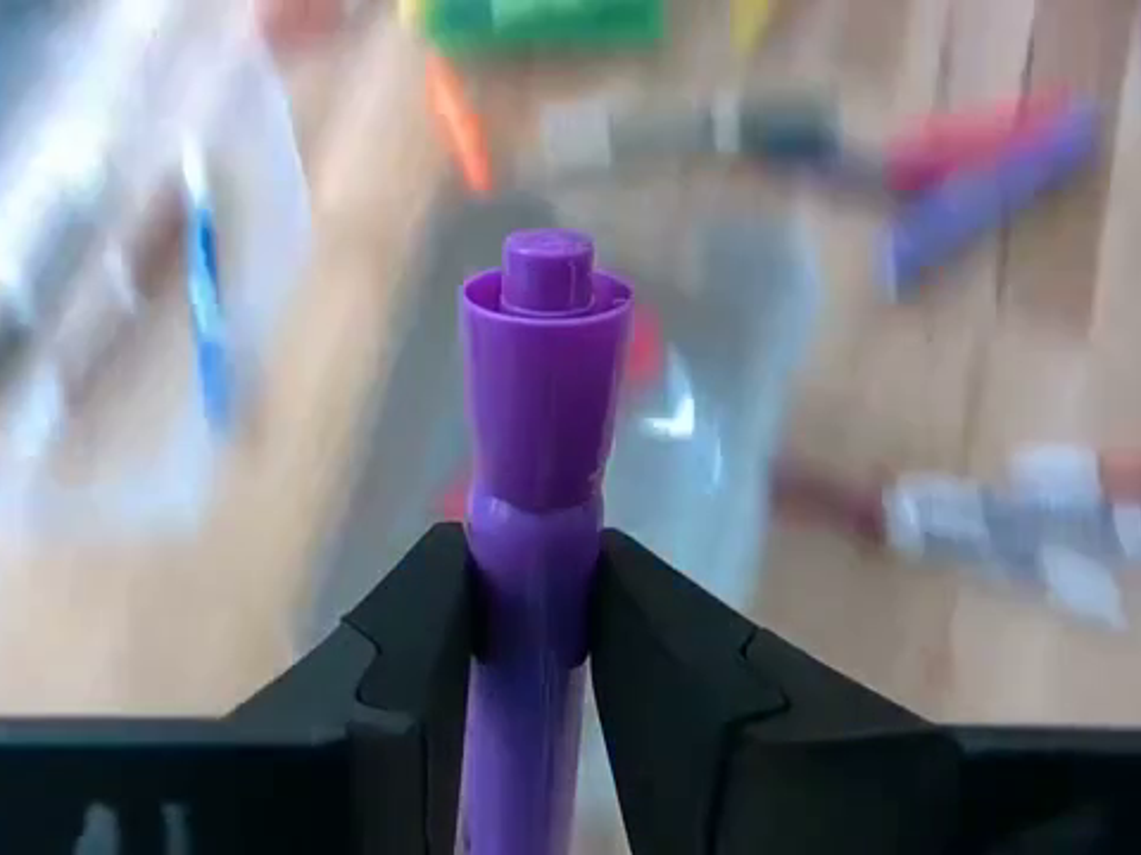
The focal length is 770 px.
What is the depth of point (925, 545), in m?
0.306
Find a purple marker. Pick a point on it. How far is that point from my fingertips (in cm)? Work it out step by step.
Where the fingertips would meet: pixel (540, 569), depth ≈ 11.0 cm
Purple marker: pixel (956, 212), depth ≈ 33.5 cm
Ahead = object depth - fingertip depth = 33.5 - 11.0 = 22.5 cm
Right of the fingertips ≈ 20.4 cm
Down from the fingertips ≈ -11.7 cm
Total distance = √(ahead² + right² + down²) = √(22.5² + 20.4² + (-11.7)²) = 32.5 cm
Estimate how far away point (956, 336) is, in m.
0.331
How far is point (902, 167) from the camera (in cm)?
35.3
